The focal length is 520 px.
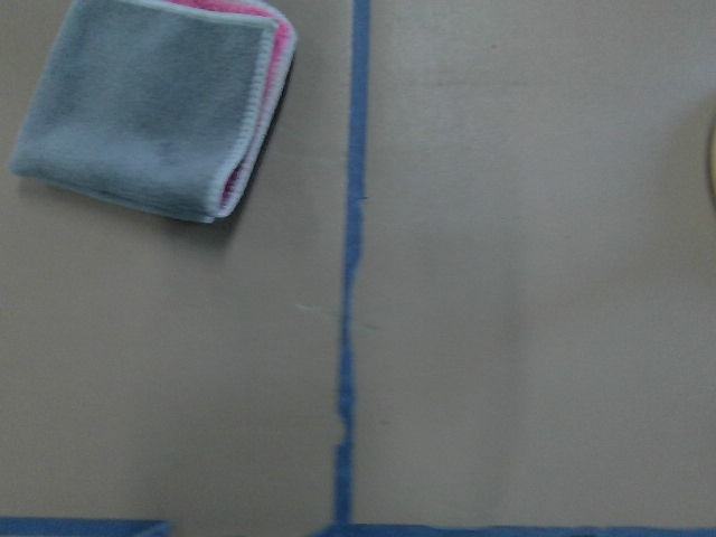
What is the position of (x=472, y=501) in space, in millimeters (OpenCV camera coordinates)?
(60, 124, 272)

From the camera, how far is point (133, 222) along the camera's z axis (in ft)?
0.963

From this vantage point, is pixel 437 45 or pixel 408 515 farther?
pixel 437 45

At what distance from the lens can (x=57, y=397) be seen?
0.931ft

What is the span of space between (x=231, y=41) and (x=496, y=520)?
11.50 inches

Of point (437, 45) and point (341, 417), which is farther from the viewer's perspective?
point (437, 45)

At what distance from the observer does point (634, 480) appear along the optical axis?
0.271 metres

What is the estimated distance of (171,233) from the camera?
0.959ft

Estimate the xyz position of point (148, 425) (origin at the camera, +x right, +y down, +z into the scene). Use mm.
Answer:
(-115, 86, 281)

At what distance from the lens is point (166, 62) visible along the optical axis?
0.281 m

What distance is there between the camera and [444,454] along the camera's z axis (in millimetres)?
275

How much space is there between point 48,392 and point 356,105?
23.5 centimetres

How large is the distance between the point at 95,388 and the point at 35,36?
0.213 meters

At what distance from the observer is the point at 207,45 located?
0.281 meters

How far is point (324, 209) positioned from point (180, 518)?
184 millimetres

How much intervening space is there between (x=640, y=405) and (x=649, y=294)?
6.0cm

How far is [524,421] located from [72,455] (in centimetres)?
24.5

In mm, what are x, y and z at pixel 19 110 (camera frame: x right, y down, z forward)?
(-200, -92, 303)

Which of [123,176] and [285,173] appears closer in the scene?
[123,176]

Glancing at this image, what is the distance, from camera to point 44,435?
0.282 metres

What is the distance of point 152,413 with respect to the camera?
11.09 inches
